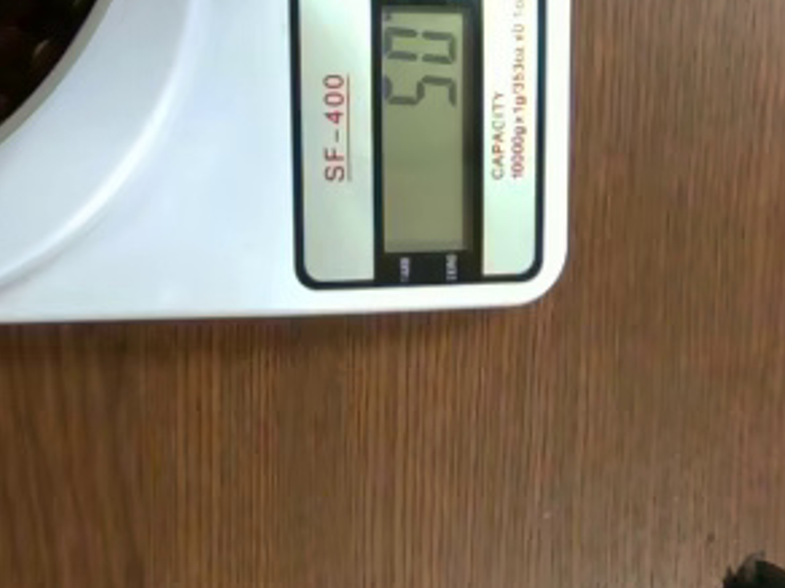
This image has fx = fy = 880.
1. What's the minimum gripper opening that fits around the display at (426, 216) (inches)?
About 0.7 in.
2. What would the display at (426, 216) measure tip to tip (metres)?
Estimated 0.052 m.
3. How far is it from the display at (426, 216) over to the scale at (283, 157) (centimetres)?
It's about 3.4 cm.
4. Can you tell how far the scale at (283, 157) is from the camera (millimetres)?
185 mm.
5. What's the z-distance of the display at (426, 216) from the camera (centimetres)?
19.2 cm from the camera.
